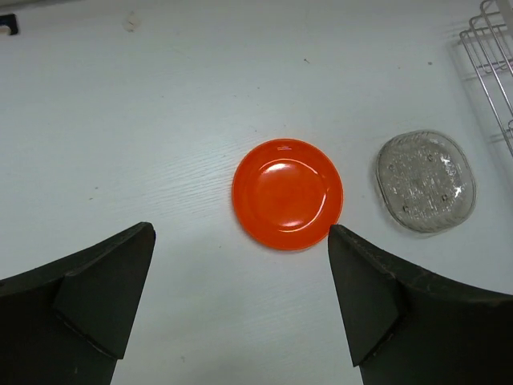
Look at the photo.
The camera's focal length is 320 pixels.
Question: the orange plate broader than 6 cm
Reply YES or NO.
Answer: YES

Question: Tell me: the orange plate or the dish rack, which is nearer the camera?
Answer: the orange plate

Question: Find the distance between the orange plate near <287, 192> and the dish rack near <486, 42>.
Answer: around 43.6 cm

